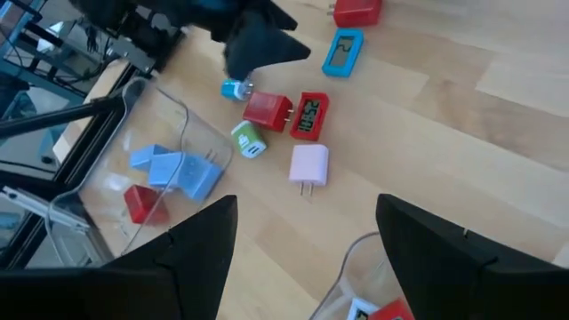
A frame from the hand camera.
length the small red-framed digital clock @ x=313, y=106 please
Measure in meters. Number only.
0.064

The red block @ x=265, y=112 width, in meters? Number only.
0.062

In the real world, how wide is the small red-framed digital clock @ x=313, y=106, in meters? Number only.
0.038

